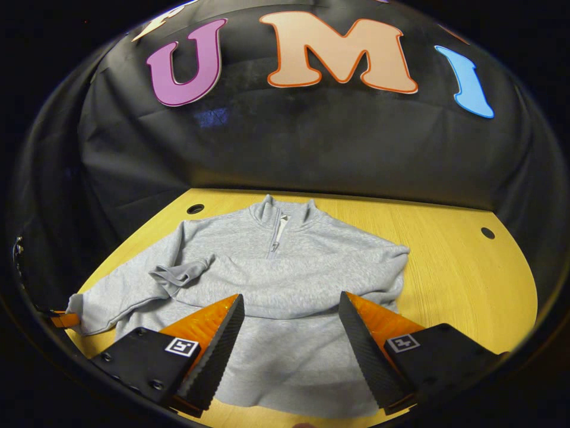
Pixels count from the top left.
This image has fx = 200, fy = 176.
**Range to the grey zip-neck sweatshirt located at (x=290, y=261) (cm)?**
31.2 centimeters

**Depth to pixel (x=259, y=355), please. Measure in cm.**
16.7 centimeters

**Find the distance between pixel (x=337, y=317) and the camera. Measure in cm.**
21.8 centimeters

